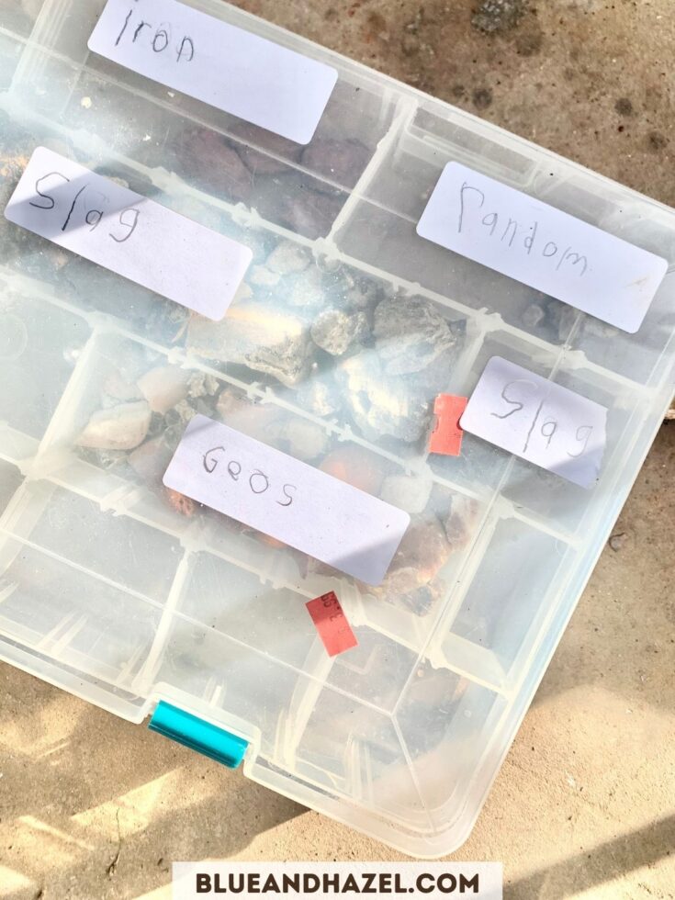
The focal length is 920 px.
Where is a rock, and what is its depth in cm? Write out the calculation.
Position in the image: (255, 341)
Endpoints: (188, 327), (313, 351)
Span in the image = √((313 - 188)² + (351 - 327)²) = 127 px
Real span ≈ 3.7 cm
Distance = focal length · real span / span in the image = 920 · 3.7 / 127 = 26.8 cm
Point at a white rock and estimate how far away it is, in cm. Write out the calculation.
Position in the image: (117, 427)
Endpoints: (75, 442), (151, 414)
Span in the image = √((151 - 75)² + (442 - 414)²) = 81 px
Real span ≈ 2.3 cm
Distance = focal length · real span / span in the image = 920 · 2.3 / 81 = 26.1 cm
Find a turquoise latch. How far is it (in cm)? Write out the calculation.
Position in the image: (197, 735)
Endpoints: (153, 713), (242, 756)
Span in the image = √((242 - 153)² + (756 - 713)²) = 99 px
Real span ≈ 2.8 cm
Distance = focal length · real span / span in the image = 920 · 2.8 / 99 = 26.0 cm
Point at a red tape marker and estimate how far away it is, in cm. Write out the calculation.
Position in the image: (331, 624)
Endpoints: (319, 597), (343, 652)
Span in the image = √((343 - 319)² + (652 - 597)²) = 60 px
Real span ≈ 1.8 cm
Distance = focal length · real span / span in the image = 920 · 1.8 / 60 = 27.6 cm
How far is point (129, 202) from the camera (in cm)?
26.2
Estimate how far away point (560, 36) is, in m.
0.294
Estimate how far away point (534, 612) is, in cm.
26.7
